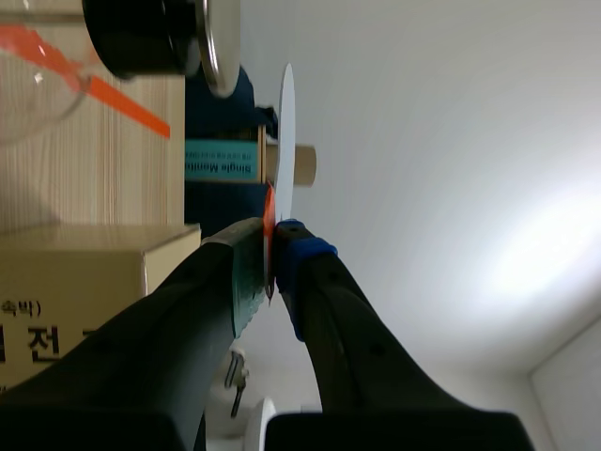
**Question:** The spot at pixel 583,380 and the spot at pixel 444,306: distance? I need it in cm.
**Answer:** 95.0 centimetres.

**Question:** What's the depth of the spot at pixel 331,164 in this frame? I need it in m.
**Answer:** 1.228 metres.

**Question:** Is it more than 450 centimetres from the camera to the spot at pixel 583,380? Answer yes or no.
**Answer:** No.

